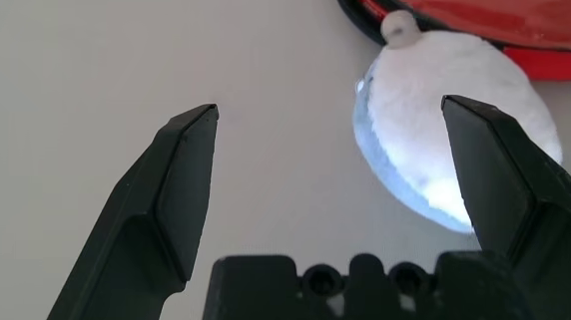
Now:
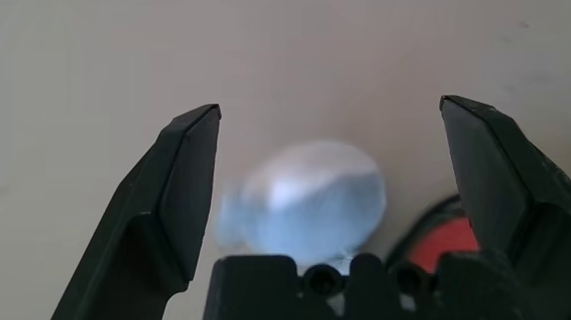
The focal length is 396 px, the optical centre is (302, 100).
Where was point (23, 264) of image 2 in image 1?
out of view
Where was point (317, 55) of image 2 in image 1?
out of view
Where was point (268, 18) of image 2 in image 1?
out of view
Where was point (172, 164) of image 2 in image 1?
on the gripper
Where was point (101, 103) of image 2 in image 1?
out of view
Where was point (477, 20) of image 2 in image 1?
out of view
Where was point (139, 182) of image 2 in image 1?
on the gripper
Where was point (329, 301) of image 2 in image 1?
on the gripper
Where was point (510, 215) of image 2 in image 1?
on the gripper
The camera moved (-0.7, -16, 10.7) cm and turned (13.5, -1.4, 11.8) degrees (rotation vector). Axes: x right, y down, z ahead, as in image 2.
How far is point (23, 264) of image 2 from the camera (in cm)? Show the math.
Match in image 1: out of view, so can't triangulate
Depth ≈ 26.4 cm
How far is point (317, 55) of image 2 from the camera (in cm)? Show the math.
Match in image 1: out of view, so can't triangulate
Depth ≈ 40.7 cm
